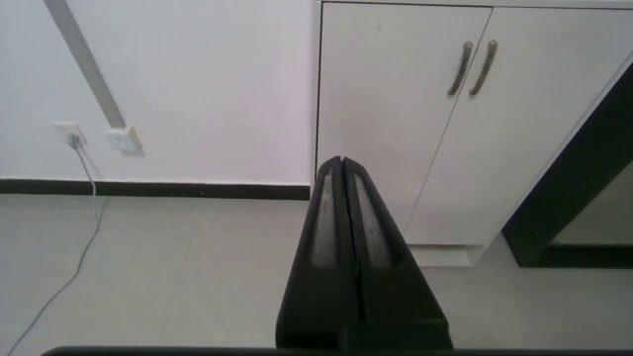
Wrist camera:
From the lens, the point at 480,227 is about thirty-nine inches away.
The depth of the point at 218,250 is forty-seven inches.
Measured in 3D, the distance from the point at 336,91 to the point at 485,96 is twelve inches.
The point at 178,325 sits forty inches from the camera.
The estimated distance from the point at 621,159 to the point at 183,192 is fifty-five inches.
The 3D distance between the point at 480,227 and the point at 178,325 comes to thirty-nine inches.
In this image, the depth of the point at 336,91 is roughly twenty-five inches.
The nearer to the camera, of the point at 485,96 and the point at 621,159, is the point at 485,96.
